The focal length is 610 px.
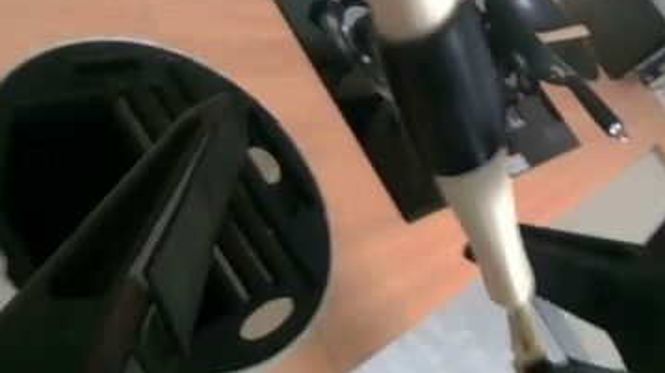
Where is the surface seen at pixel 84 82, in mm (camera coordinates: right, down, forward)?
(-91, -40, 240)

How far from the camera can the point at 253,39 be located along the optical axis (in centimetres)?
71.8

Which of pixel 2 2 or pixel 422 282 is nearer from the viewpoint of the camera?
pixel 2 2

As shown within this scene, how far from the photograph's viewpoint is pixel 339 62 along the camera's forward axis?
811 millimetres

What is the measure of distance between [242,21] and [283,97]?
111 millimetres

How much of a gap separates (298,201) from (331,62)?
54.3cm

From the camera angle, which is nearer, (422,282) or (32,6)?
(32,6)

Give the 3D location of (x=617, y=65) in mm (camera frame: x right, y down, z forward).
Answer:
(784, -332, 1555)

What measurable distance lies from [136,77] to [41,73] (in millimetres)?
35

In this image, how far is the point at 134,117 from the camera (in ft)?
0.815

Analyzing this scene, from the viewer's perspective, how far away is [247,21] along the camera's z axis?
73.1cm

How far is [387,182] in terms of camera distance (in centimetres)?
74.4

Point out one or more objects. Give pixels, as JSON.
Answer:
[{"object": "banded handle", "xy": [441, 91]}]

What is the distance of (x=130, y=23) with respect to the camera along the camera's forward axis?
1.938 feet

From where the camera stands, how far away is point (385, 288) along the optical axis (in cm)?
65.0

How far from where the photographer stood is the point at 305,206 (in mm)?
287

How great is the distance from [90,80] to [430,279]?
0.533 metres
